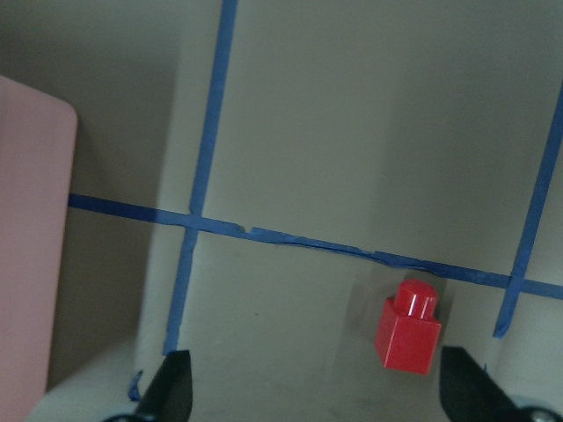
Input: The red block right of the gripper? Return a boolean.
Output: true
Input: Given the gripper's current pointing direction, how far ahead of the fingertips is the red block in meters?
Output: 0.105 m
